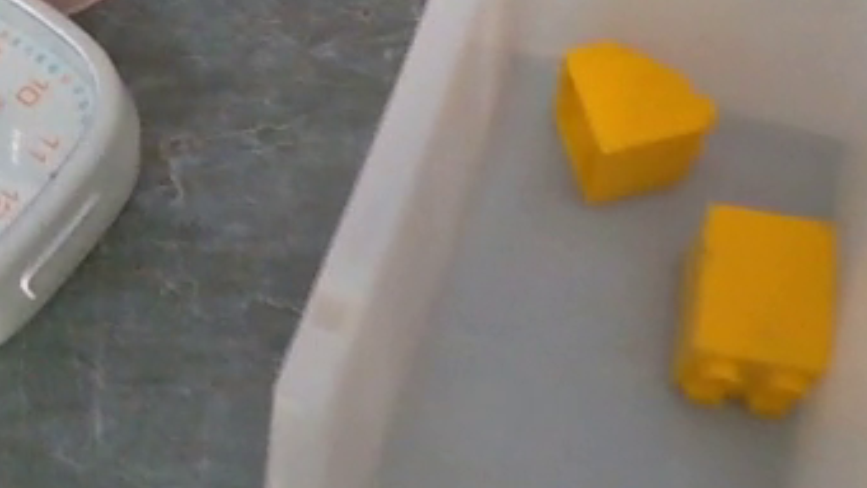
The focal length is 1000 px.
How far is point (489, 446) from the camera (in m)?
0.250
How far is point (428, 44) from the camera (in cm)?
20.6
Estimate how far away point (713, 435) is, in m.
0.254
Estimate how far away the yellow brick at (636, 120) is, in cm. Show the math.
Actual size ≈ 4.0 cm
Edge pixels: (619, 45), (653, 188)
Size in the image = √((653 - 619)² + (188 - 45)²) = 147 px
Depth = focal length × actual size / size in the image = 1000 × 4.0 / 147 = 27.2 cm
